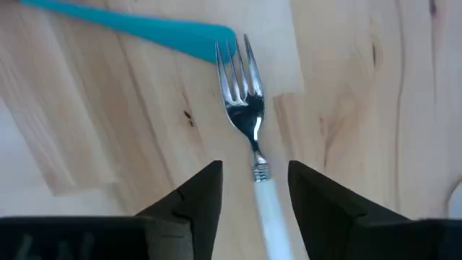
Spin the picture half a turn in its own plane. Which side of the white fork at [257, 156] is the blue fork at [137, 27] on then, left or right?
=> Right.
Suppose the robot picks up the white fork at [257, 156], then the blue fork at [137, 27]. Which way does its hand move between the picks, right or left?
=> Left.
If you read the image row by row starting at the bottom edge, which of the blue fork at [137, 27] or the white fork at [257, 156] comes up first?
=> The white fork.
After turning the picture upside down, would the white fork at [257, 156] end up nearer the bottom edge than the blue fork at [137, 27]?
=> No.
